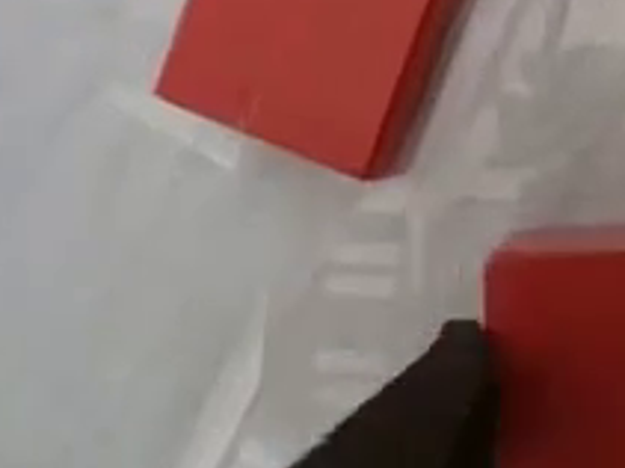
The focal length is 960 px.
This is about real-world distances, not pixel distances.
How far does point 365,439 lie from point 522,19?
73 mm

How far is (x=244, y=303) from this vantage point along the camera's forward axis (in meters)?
0.14

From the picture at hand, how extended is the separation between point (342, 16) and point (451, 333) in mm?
43

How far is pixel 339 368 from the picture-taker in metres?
0.14

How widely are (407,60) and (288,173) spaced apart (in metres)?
0.03

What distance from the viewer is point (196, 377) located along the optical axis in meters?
0.15

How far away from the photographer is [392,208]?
137 millimetres

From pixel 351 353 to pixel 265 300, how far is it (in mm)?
15

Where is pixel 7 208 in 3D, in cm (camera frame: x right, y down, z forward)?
(-4.4, -0.4, 15.4)

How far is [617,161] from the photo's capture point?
0.417ft

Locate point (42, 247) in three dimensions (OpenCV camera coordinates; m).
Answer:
(-0.039, 0.002, 0.153)

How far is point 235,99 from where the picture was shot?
126 millimetres

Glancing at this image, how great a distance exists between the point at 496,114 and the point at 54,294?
0.233ft

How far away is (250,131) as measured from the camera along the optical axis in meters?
0.13

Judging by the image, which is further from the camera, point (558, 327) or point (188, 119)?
point (188, 119)

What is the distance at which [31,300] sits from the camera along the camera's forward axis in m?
0.15

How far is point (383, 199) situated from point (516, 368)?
4.2cm

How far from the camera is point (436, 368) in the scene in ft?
0.31

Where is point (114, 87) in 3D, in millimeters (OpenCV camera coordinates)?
(-28, -21, 147)
